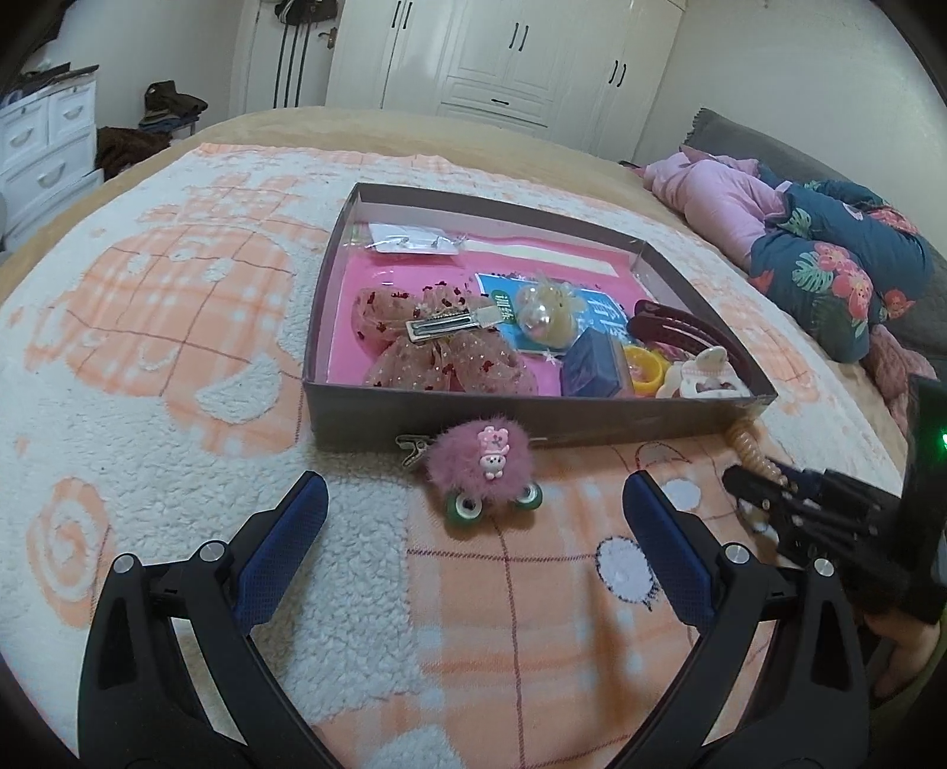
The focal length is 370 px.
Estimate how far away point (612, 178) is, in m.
1.012
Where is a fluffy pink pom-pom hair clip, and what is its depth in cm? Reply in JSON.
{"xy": [481, 463], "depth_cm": 11.8}
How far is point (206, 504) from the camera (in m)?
0.101
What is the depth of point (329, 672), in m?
0.076
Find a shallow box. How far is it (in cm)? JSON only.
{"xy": [353, 417], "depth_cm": 12.5}
